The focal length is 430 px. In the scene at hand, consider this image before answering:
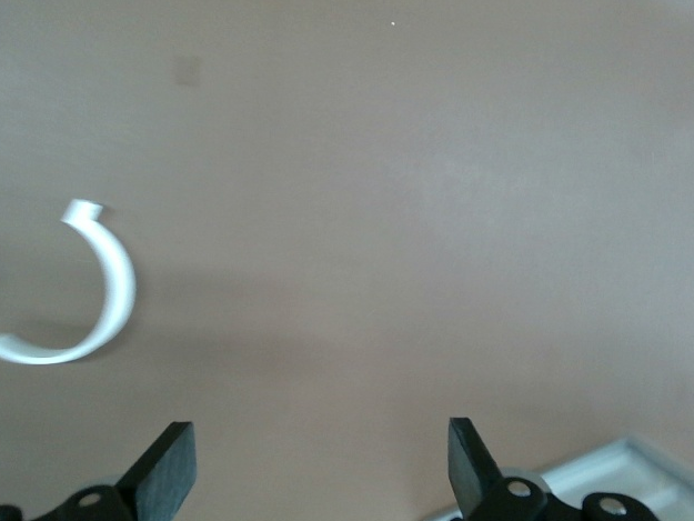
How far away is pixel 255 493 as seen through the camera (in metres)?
0.491

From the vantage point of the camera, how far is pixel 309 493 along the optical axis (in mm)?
495

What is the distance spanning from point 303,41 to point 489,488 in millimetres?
447

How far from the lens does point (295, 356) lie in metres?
0.477

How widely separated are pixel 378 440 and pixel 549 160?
37.0 centimetres

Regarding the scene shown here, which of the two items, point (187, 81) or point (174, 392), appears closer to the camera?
point (187, 81)

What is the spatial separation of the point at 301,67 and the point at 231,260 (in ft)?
0.704

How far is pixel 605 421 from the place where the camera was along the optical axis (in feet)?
1.661

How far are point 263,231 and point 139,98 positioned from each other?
0.184m

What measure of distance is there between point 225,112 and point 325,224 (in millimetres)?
155

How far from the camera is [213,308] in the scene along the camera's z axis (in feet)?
1.531

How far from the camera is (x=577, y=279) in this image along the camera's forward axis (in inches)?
19.18

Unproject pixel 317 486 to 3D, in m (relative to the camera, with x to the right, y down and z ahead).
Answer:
(-0.035, 0.262, 0.494)

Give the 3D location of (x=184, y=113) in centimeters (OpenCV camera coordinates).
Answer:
(-16.7, -15.1, 44.4)

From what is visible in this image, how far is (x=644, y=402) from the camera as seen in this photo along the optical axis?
0.507m

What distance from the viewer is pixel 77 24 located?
0.430 meters

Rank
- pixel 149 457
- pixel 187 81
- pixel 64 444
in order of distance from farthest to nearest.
pixel 64 444, pixel 187 81, pixel 149 457

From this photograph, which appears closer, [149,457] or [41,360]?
[149,457]

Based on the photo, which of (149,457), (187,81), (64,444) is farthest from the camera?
(64,444)

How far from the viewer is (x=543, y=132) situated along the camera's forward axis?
0.468 m

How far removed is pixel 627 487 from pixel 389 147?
17.96 inches

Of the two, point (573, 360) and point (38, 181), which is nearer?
point (38, 181)

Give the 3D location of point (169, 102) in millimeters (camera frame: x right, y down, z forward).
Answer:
(-182, -162, 442)
